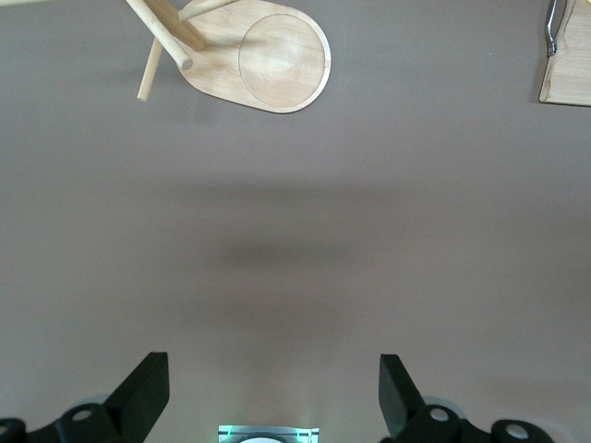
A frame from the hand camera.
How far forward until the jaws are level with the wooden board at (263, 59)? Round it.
about 35 centimetres
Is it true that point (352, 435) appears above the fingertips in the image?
no
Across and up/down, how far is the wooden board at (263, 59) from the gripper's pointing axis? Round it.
left: 4 centimetres and up: 26 centimetres
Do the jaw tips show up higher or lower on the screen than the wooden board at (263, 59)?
lower
